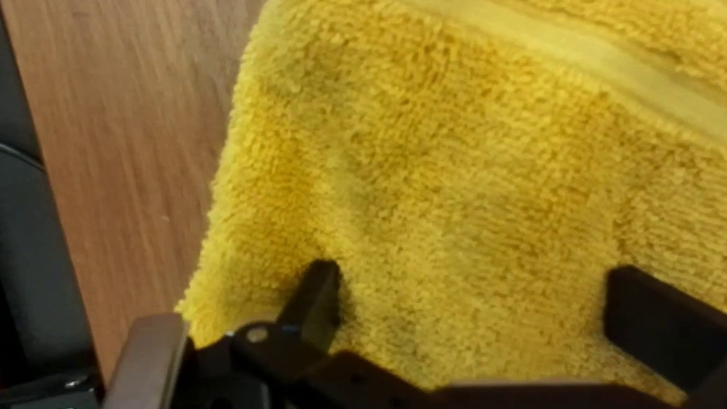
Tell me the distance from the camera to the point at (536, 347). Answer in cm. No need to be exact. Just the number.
14
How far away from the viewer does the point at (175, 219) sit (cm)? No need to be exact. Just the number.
16
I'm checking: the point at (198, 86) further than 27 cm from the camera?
No.
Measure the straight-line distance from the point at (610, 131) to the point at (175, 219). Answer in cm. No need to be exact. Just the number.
13
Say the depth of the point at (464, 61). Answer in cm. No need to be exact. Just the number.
13
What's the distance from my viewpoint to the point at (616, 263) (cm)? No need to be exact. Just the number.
14
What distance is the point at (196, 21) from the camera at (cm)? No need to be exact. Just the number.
16
